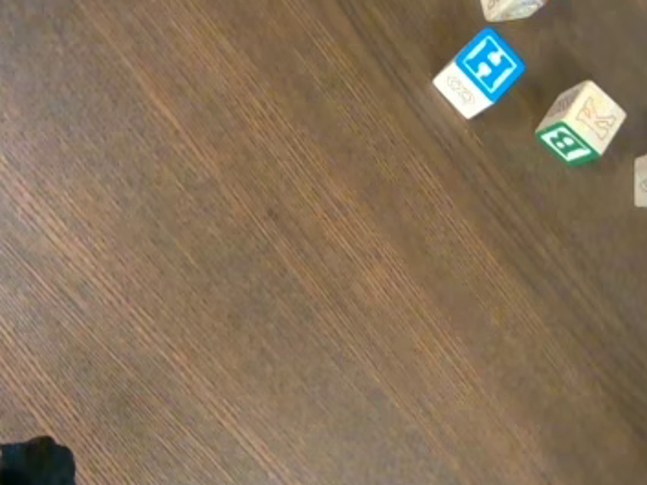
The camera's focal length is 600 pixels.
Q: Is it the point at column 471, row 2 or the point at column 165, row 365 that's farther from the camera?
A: The point at column 471, row 2
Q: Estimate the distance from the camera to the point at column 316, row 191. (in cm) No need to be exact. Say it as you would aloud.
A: Thirty-one centimetres
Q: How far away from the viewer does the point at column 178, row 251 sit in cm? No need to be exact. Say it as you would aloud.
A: Twenty-nine centimetres
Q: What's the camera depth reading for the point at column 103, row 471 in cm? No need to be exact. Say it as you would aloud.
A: Twenty-eight centimetres
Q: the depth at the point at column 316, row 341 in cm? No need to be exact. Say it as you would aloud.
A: Thirty centimetres
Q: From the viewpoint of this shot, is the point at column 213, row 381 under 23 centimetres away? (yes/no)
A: No
